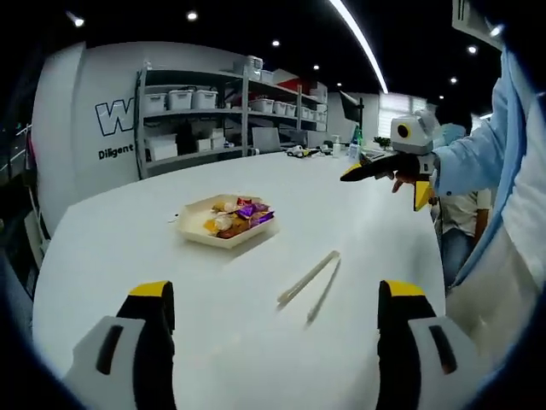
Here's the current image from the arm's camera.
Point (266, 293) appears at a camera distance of 0.227 m.
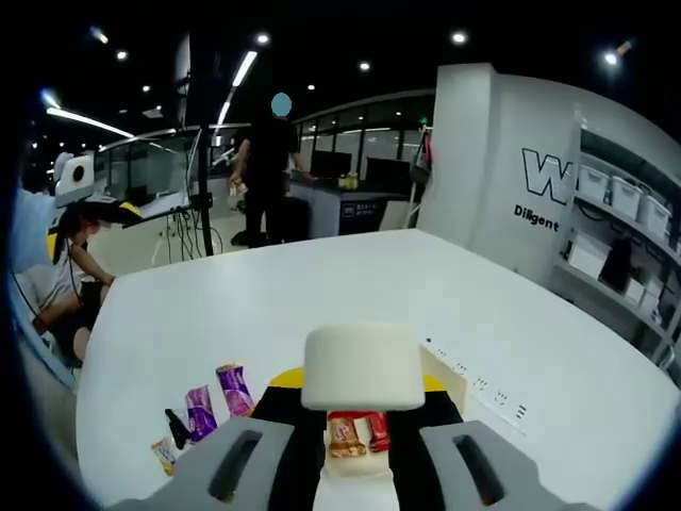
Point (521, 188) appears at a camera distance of 1.741 m.
